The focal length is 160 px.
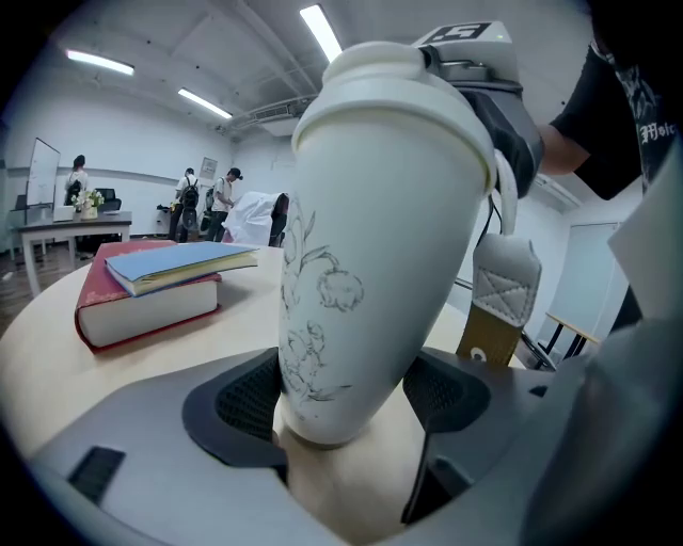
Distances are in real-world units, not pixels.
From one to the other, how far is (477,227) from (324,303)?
340.7 cm

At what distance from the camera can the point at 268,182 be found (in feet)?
11.302

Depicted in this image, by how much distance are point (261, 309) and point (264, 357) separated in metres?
0.188

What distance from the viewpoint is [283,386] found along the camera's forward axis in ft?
0.223

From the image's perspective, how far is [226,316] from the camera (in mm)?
191

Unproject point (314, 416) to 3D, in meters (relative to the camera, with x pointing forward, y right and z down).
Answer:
(0.060, -0.013, 0.069)

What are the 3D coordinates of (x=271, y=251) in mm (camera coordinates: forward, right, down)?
(681, -310, -90)

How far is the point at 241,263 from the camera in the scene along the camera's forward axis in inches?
9.71

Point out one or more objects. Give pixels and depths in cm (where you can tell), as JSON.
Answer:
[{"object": "quilted strap", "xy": [502, 294]}, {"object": "white travel cup", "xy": [363, 246], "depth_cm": 3.8}]

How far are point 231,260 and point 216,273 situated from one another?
37 millimetres

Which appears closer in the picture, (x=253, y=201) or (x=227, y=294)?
(x=227, y=294)

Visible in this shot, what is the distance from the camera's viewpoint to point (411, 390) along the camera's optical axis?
71 millimetres

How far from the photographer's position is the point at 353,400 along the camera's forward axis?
2.17 inches

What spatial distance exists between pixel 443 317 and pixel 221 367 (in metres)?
0.465

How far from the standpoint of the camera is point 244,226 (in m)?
0.811

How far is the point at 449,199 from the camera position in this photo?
0.036 m

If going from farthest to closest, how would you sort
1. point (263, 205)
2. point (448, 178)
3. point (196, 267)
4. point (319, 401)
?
point (263, 205) → point (196, 267) → point (319, 401) → point (448, 178)

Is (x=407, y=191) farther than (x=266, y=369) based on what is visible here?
No
